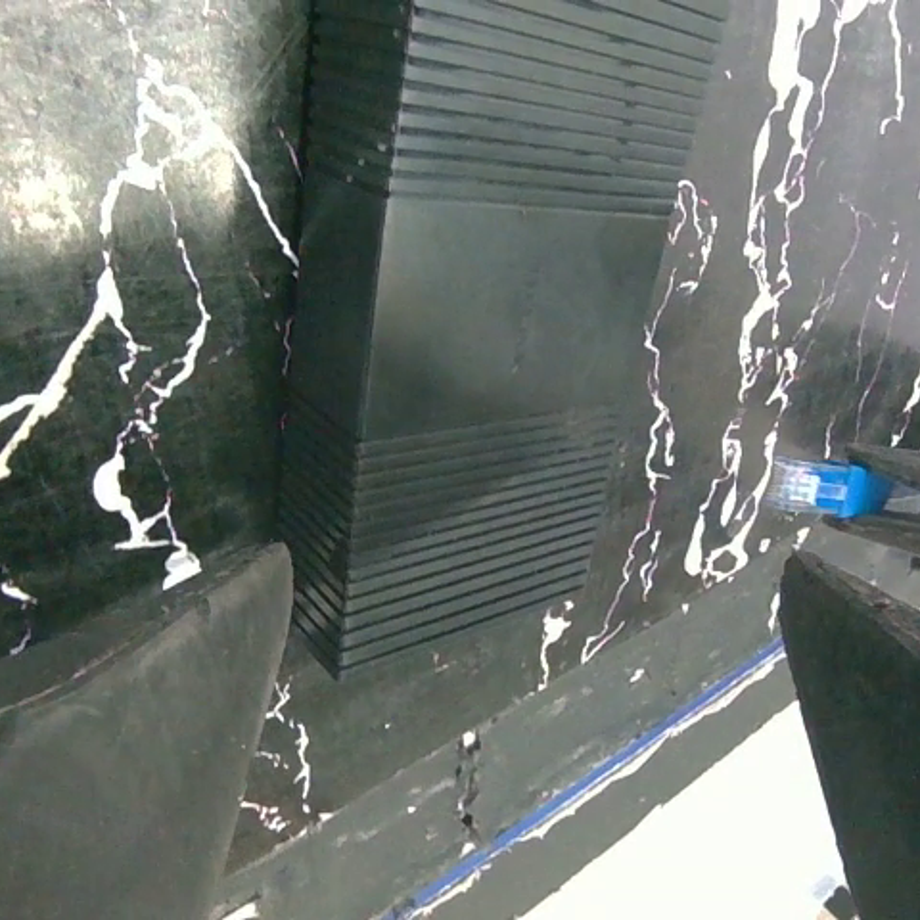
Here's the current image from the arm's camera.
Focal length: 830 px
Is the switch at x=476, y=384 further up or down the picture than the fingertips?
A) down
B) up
B

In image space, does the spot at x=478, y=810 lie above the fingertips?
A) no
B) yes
A

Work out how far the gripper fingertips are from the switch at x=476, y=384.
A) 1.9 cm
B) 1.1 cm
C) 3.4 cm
C

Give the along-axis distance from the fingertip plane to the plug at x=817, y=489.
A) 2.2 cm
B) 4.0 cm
B

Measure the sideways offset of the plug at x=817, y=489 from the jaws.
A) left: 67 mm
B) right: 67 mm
B

